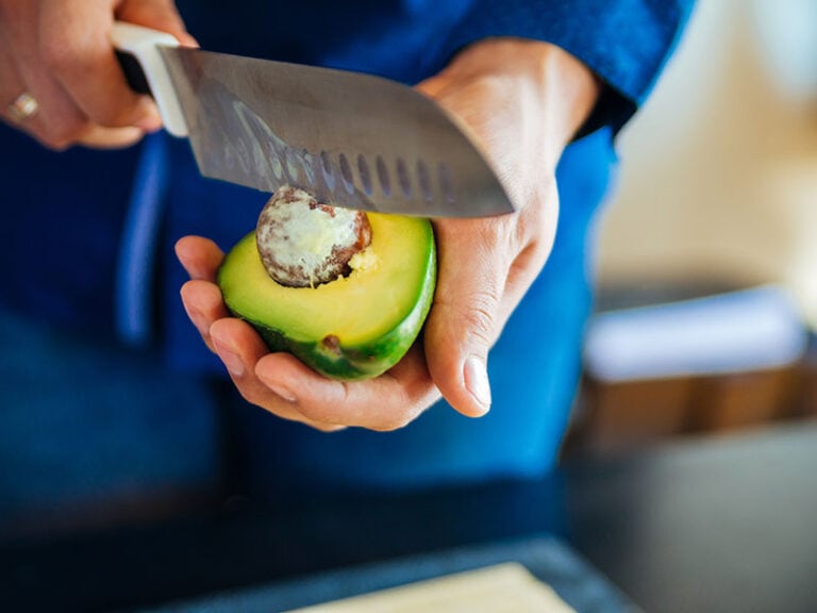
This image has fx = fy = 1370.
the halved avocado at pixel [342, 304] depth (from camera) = 50.2 cm
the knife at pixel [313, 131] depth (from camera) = 49.8 cm
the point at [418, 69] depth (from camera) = 68.9 cm
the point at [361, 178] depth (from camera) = 49.2 cm
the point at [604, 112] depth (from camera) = 61.8 cm
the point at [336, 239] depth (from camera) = 50.0 cm
